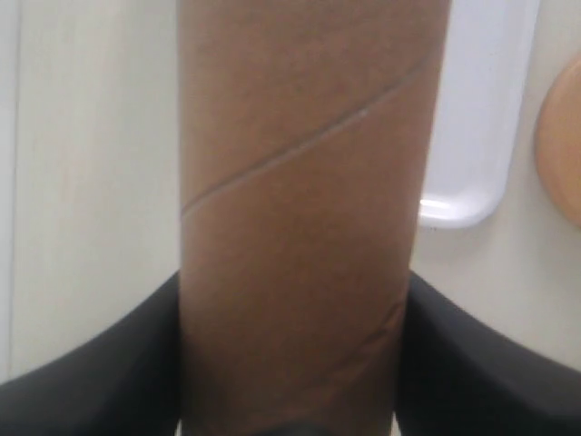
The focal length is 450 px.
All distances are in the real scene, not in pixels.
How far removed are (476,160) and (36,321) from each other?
410 mm

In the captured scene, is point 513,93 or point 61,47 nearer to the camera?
point 513,93

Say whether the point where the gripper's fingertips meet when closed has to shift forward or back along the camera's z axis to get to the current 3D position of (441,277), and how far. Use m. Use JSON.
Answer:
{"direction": "forward", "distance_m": 0.178}

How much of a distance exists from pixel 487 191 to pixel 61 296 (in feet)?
1.217

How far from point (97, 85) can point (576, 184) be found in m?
0.351

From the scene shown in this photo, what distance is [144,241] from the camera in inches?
14.78

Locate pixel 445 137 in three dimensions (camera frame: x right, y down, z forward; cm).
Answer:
(10.0, -3.8, 28.6)

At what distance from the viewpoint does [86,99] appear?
377mm

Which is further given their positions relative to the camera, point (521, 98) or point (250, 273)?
point (521, 98)

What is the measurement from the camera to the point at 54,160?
397 mm

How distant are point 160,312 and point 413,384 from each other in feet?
0.174

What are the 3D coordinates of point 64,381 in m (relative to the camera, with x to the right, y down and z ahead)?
(-0.034, 0.028, 0.068)

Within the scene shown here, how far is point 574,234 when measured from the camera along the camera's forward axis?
26.9cm

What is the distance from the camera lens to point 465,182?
0.285 metres

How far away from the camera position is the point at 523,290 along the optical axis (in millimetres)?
282

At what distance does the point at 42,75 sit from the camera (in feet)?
1.278

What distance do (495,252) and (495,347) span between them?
0.748 feet

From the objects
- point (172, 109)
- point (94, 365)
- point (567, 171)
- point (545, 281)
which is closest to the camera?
point (94, 365)

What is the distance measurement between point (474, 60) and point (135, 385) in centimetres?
27.0

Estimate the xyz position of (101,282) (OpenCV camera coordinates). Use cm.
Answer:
(-16.5, 7.5, 39.6)

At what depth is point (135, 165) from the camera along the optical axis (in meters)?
0.369

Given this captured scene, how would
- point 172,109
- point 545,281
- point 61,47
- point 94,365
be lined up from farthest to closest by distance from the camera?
point 61,47 → point 172,109 → point 545,281 → point 94,365

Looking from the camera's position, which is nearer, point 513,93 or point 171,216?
point 513,93

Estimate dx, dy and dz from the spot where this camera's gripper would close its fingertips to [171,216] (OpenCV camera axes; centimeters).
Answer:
(-9.7, -1.6, 24.4)

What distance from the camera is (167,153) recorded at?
1.172ft

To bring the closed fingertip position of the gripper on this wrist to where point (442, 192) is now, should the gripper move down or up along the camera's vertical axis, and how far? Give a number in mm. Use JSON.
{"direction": "up", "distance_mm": 35}

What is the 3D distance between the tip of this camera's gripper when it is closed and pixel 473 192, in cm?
20.4
